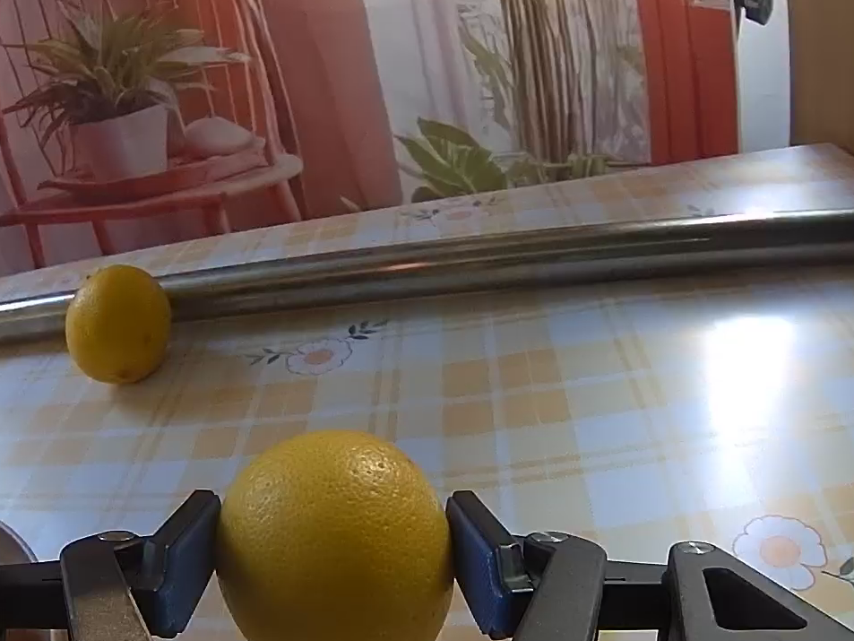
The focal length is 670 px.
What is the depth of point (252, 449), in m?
0.271
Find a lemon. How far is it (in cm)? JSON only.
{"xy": [335, 552], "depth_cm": 11.2}
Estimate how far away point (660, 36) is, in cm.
56.5
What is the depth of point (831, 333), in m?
0.234
